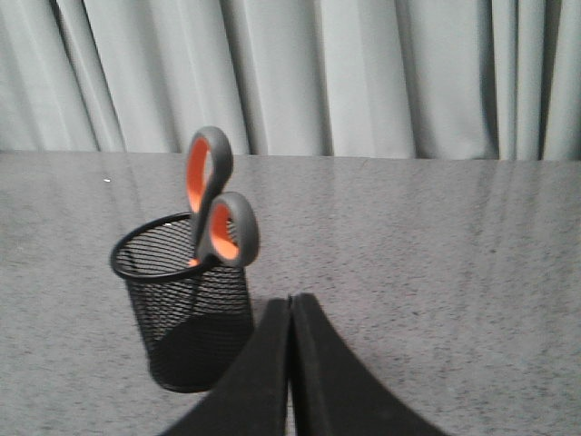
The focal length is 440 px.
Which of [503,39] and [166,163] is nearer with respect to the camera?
[503,39]

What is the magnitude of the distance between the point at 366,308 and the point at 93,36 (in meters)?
0.71

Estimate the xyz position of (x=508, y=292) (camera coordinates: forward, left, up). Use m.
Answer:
(0.363, -0.174, -0.068)

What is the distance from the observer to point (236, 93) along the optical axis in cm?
76.2

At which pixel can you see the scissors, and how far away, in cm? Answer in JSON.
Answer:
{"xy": [213, 204], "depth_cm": 24.2}

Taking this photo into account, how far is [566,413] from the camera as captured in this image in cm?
25.7

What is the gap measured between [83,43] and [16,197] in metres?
0.30

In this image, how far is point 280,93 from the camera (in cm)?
72.1

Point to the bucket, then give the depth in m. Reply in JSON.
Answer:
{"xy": [186, 301], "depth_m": 0.271}

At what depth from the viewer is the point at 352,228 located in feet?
1.61

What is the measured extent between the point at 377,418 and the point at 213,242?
199mm

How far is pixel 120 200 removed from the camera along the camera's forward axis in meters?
0.65

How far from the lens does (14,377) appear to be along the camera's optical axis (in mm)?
333

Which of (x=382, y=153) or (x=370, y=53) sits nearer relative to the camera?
(x=370, y=53)

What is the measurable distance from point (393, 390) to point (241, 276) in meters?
0.12

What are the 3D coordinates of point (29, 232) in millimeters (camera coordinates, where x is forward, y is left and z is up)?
(575, 339, -30)

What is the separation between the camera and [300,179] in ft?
2.12

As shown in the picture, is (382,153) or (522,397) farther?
(382,153)

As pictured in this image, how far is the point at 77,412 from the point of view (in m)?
0.30
